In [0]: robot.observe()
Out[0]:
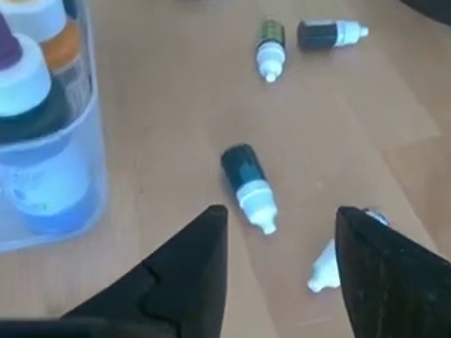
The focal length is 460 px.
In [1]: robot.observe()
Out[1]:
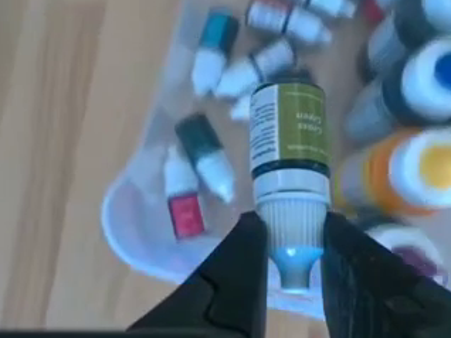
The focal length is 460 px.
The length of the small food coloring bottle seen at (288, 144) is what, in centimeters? In real life, the small food coloring bottle seen at (288, 144) is about 4.8 cm long.
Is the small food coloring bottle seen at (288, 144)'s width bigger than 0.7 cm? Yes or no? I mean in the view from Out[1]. yes
